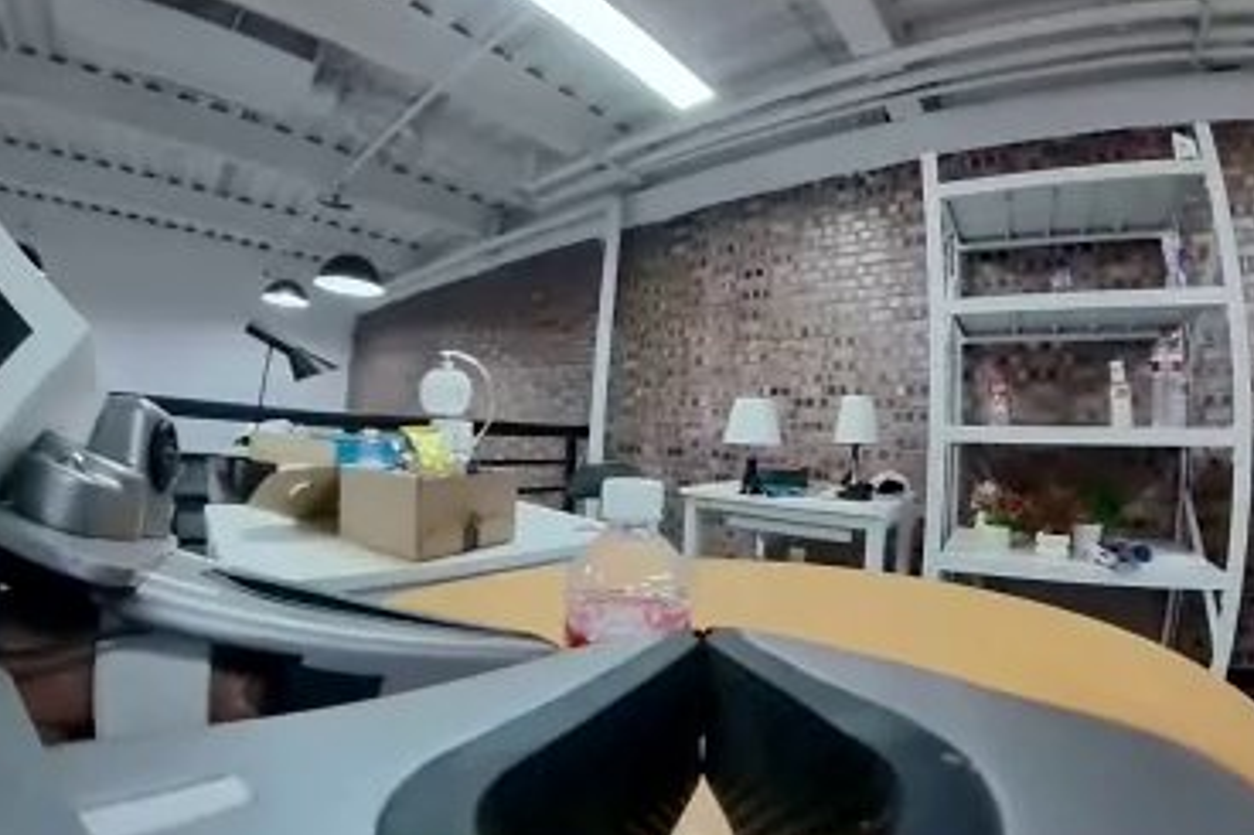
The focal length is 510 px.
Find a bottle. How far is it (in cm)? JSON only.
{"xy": [632, 577], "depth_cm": 21.8}
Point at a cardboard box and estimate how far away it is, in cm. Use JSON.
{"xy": [410, 516], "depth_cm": 77.3}
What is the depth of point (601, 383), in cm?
331.1
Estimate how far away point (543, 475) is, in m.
3.435
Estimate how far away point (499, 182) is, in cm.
372.1
